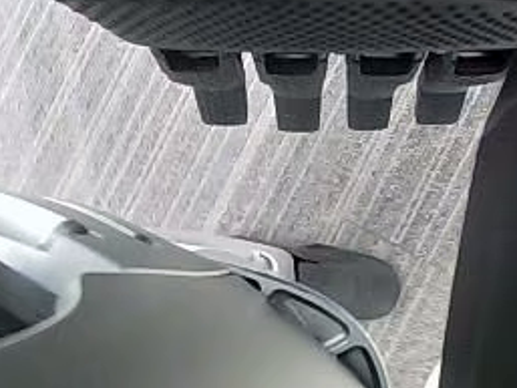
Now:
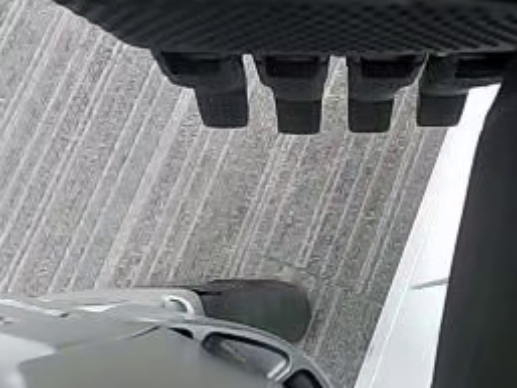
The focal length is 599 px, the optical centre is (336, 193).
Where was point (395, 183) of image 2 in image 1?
hidden
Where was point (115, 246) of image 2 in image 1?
[219, 202]
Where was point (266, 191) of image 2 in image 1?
[369, 162]
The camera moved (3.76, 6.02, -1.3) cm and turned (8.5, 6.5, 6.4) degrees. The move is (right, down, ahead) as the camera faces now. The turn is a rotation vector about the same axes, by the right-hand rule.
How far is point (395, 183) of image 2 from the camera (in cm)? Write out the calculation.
Same point in image 1: hidden, so can't triangulate
Estimated depth ~ 62.2 cm
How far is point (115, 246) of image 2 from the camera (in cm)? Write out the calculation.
Same point in image 1: (219, 202)
Lens distortion: small
Without the rotation = (219, 202) rotated by (-8.5, -6.5, -6.4) degrees = (151, 311)
Shift in y = 311 - 246 = 65 px
Pixels from centre = 311 - 193 = 118 px
Depth = (focal length * move down - pixels from centre * move ahead) / shift = (599 * 6.02 - 118 * (-1.3)) / 65 = (3605.98 - (-153.4)) / 65 = 3759.38 / 65 = 57.8 cm
